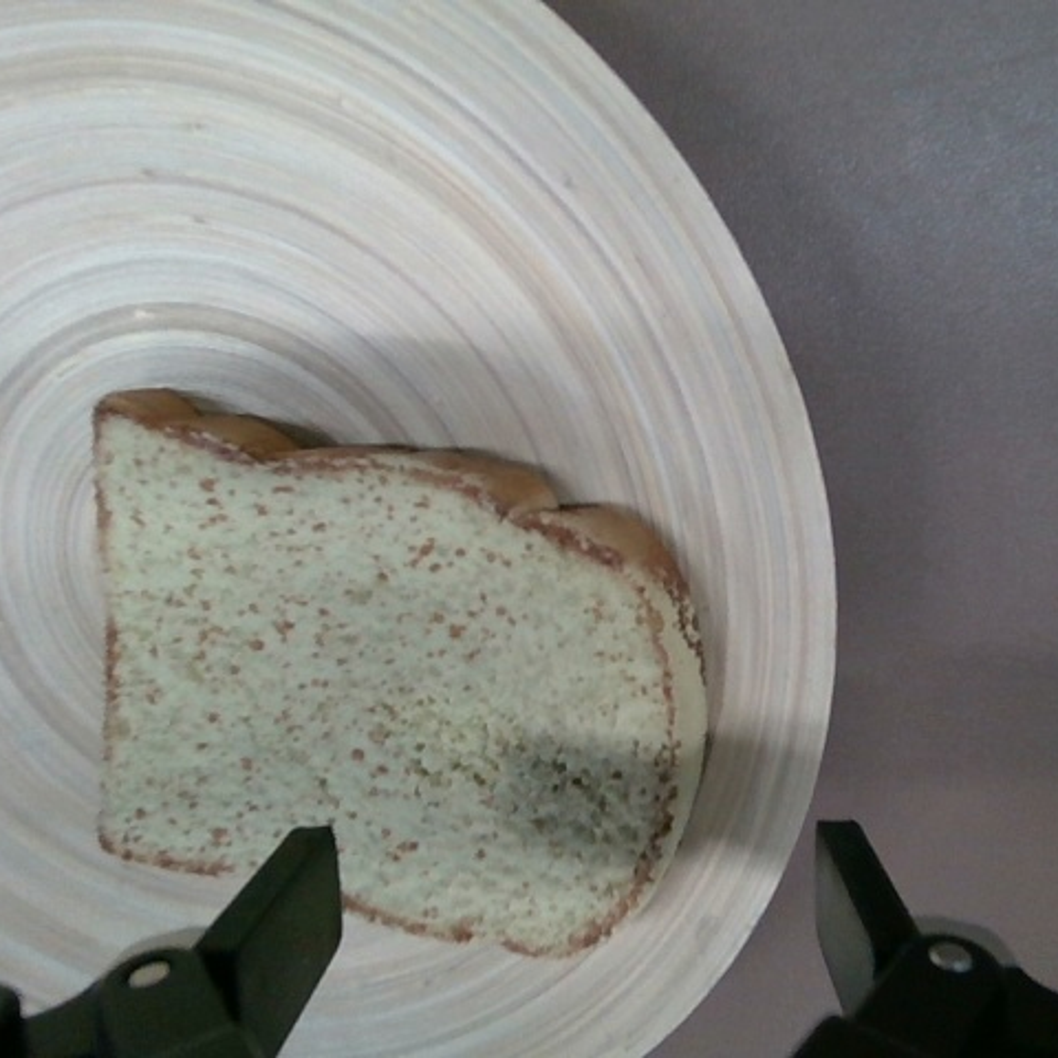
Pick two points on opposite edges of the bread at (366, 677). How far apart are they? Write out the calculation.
Actual size ~ 14.1 cm
Endpoints: (106, 626), (705, 744)
Size in the image = sqrt((705 - 106)**2 + (744 - 626)**2) = 611 px
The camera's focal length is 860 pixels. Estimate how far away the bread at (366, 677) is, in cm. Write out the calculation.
Distance from the camera = focal length * actual size / size in the image = 860 * 14.1 / 611 = 19.8 cm
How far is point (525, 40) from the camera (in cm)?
14.6
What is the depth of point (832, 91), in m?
0.18
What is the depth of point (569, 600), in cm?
17.2
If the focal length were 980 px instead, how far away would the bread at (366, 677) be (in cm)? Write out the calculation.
Distance from the camera = focal length * actual size / size in the image = 980 * 14.1 / 611 = 22.6 cm
